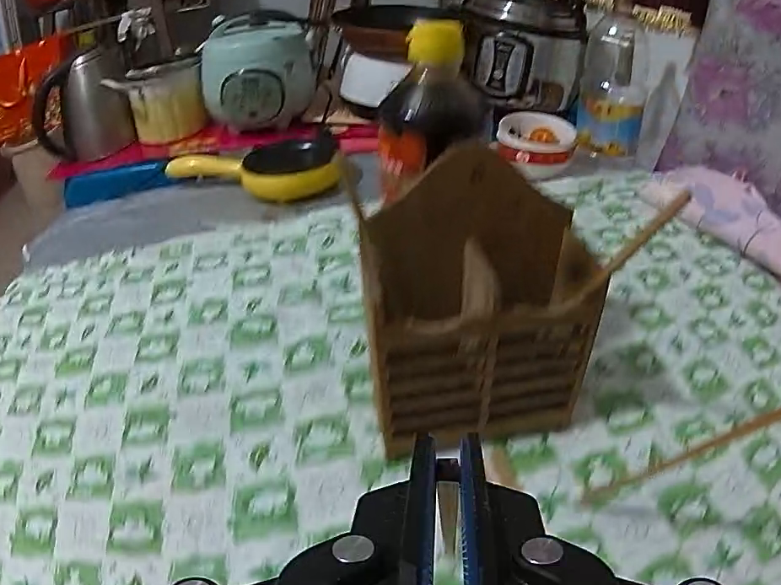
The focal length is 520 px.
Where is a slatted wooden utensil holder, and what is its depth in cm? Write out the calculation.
Pixel: (480, 282)
Edge pixels: (366, 309), (611, 277)
Apparent size = √((611 − 366)² + (309 − 277)²) = 247 px
Actual size ≈ 14.4 cm
Depth = focal length × actual size ÷ apparent size = 520 × 14.4 ÷ 247 = 30.3 cm
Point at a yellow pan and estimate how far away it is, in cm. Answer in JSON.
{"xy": [283, 172], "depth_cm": 65.7}
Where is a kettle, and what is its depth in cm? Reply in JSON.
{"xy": [96, 123], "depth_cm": 77.2}
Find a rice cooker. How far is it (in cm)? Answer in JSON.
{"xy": [527, 24], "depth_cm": 83.0}
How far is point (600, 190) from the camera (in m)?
0.701
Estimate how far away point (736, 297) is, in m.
0.520
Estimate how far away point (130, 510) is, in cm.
29.6
